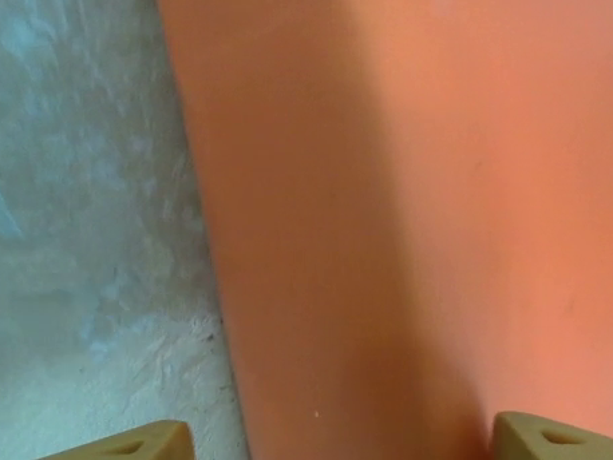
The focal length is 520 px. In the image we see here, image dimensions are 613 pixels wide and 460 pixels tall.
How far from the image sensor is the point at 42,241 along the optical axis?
0.380 feet

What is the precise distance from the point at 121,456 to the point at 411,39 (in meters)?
0.081

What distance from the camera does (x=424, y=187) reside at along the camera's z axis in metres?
0.090

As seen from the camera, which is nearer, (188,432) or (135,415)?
(188,432)

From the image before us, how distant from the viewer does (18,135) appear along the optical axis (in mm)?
114

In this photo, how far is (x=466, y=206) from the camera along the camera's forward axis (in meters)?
0.097

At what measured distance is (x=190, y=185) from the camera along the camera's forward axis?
136mm

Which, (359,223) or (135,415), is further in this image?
(135,415)

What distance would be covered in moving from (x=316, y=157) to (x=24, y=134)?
66 millimetres

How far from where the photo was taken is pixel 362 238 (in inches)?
3.58

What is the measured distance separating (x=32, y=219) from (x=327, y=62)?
0.239 feet

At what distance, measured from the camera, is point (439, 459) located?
0.301 feet

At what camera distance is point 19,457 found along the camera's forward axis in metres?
0.111

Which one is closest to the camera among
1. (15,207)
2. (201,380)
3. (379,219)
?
(379,219)

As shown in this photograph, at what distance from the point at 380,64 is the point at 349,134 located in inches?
0.48

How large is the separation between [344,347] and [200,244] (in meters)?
0.055

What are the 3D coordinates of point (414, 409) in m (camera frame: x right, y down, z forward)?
(0.019, 0.032, 0.091)

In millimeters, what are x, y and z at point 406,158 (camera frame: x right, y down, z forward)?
(17, -12, 87)

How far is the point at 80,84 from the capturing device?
0.122 meters

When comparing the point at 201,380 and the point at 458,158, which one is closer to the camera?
the point at 458,158

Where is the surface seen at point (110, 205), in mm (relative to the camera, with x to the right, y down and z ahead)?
(-46, -6, 125)

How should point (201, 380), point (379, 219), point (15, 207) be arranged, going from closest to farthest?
point (379, 219) → point (15, 207) → point (201, 380)

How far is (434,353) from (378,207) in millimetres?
28
